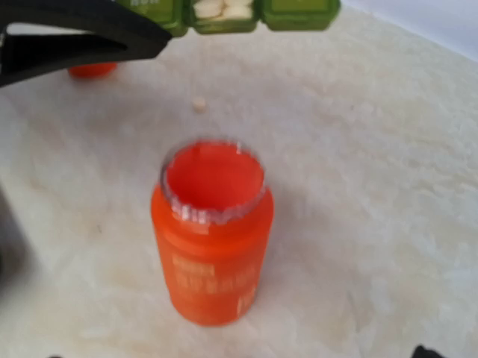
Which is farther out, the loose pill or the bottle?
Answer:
loose pill
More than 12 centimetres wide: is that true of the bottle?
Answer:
Nope
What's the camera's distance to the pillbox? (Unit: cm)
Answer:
14.1
